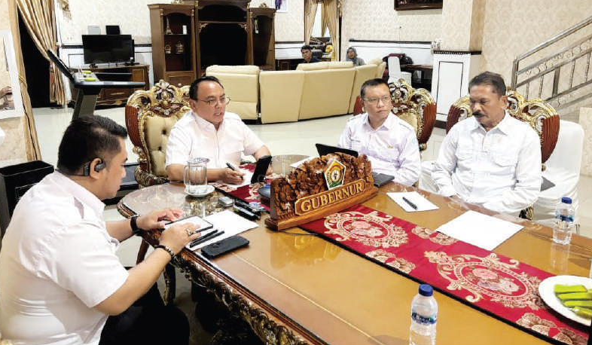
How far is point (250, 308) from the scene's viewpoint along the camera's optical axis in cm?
125

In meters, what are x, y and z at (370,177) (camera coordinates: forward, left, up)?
(2.06, -0.33, -0.02)

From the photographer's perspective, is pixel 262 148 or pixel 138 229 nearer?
pixel 138 229

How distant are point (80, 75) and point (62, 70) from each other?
673 mm

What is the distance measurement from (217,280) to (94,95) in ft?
9.43

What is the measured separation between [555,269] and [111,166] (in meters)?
1.38

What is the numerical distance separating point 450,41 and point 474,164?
479 cm

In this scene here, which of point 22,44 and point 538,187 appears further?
point 22,44

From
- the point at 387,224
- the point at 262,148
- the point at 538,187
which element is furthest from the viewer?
the point at 262,148

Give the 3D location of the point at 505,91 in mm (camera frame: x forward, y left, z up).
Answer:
(2389, -1085, 420)

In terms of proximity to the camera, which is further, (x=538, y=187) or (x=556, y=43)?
(x=556, y=43)

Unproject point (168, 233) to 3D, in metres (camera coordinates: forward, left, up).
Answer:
(1.57, 0.44, -0.21)

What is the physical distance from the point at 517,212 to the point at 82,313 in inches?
80.3

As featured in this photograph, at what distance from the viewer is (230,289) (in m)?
1.33

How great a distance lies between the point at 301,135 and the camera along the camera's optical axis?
6.59m

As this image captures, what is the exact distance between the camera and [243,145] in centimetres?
286

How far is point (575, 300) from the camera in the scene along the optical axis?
1.18 meters

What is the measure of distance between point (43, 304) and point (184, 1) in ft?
31.3

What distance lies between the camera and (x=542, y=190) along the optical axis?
2561 millimetres

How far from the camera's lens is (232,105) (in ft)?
23.6

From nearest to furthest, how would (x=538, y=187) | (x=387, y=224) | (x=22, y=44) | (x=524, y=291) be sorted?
(x=524, y=291) → (x=387, y=224) → (x=538, y=187) → (x=22, y=44)

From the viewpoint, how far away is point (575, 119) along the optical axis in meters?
5.71

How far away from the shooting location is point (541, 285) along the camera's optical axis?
127cm
